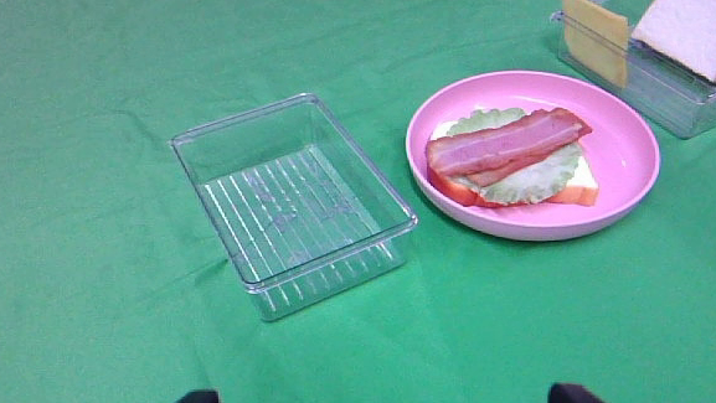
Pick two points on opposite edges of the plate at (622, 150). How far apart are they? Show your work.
Physical size ≈ 20.7 cm
Edge pixels: (407, 155), (659, 155)
Size in the image = 659 − 407 = 252 px
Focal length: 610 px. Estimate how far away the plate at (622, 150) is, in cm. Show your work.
Depth = focal length × physical size ÷ size in the image = 610 × 20.7 ÷ 252 = 50.1 cm
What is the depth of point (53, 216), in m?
0.523
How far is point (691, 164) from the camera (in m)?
0.544
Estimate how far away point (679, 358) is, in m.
0.415
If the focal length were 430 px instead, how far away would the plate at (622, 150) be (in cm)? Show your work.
Depth = focal length × physical size ÷ size in the image = 430 × 20.7 ÷ 252 = 35.3 cm
